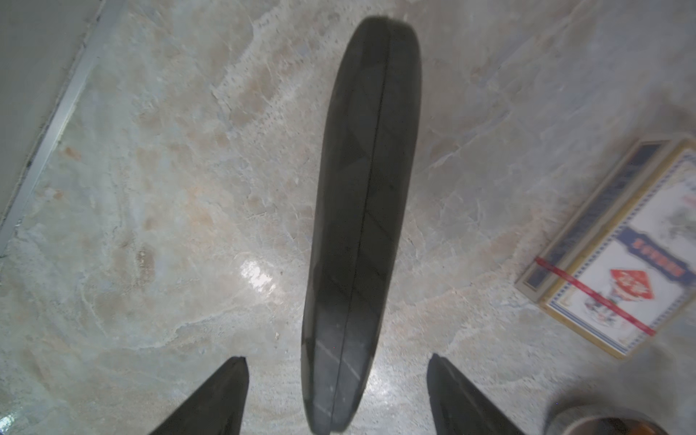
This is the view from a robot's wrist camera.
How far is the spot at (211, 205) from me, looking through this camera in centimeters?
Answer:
Roughly 14.2 centimeters from the viewpoint.
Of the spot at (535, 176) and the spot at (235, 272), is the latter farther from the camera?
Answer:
Yep.
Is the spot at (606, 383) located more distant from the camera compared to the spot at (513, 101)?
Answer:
Yep.
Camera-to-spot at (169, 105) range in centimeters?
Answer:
Approximately 13.0 centimeters.
